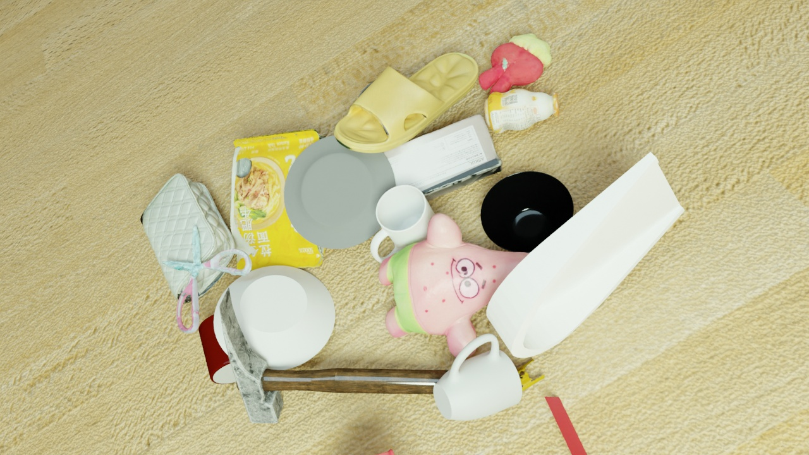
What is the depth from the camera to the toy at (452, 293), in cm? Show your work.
Edge pixels: (458, 226), (391, 335)
True size parallel to the image plane ≈ 16.9 cm
Size in pixels = √((458 - 391)² + (335 - 226)²) = 128 px
Focal length ≈ 580 px
Distance from the camera = focal length × true size / size in pixels = 580 × 16.9 / 128 = 76.6 cm
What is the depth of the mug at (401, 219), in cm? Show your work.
Edge pixels: (394, 186), (393, 254)
True size parallel to the image plane ≈ 9.8 cm
Size in pixels = √((394 - 393)² + (254 - 186)²) = 68 px
Distance from the camera = focal length × true size / size in pixels = 580 × 9.8 / 68 = 83.6 cm
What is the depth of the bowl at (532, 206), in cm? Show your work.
Edge pixels: (480, 211), (573, 211)
True size parallel to the image plane ≈ 12.9 cm
Size in pixels = 573 - 480 = 93 px
Distance from the camera = focal length × true size / size in pixels = 580 × 12.9 / 93 = 80.5 cm
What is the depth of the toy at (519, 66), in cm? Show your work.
Edge pixels: (478, 78), (551, 54)
True size parallel to the image plane ≈ 12.2 cm
Size in pixels = √((551 - 478)² + (78 - 54)²) = 77 px
Distance from the camera = focal length × true size / size in pixels = 580 × 12.2 / 77 = 91.9 cm
